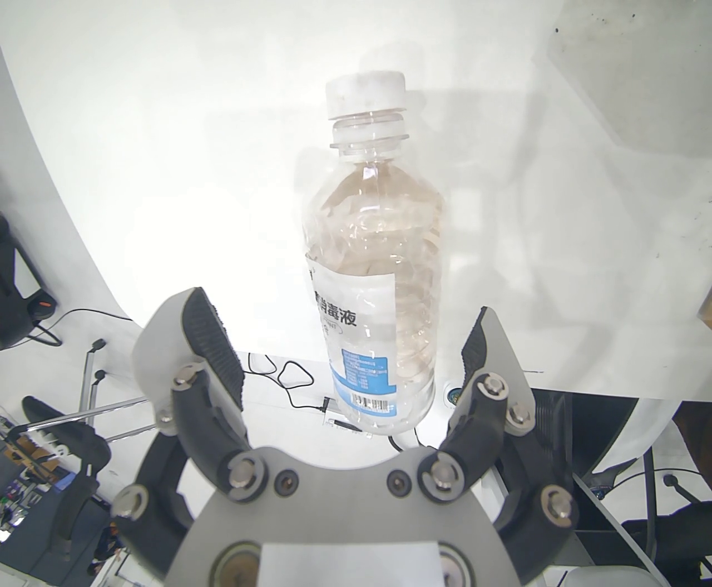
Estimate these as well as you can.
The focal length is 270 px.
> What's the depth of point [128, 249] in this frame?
About 206 millimeters.
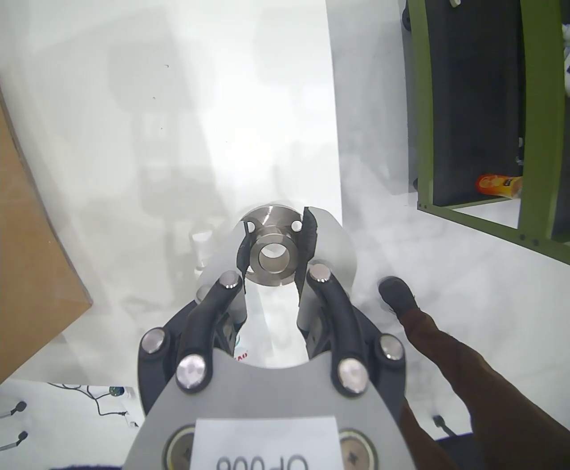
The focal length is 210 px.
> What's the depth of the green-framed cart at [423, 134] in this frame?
About 581 millimeters.
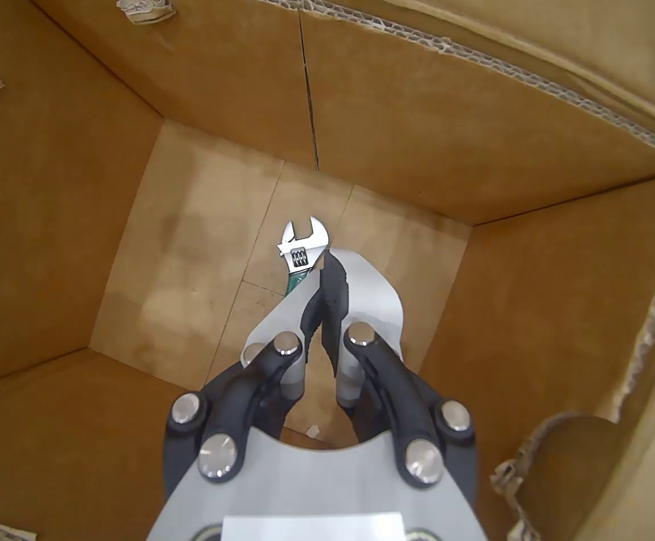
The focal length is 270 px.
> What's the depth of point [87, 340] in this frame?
About 236 millimeters.
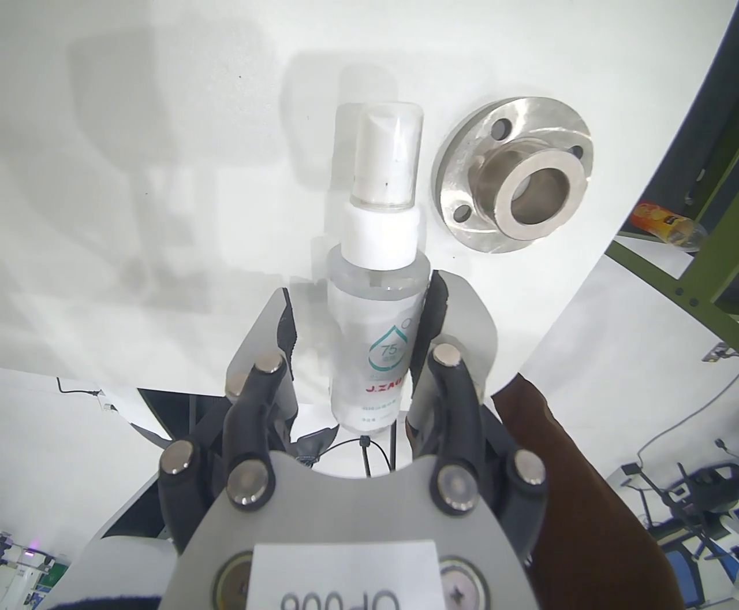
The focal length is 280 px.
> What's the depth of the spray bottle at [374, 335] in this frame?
About 100 millimeters.
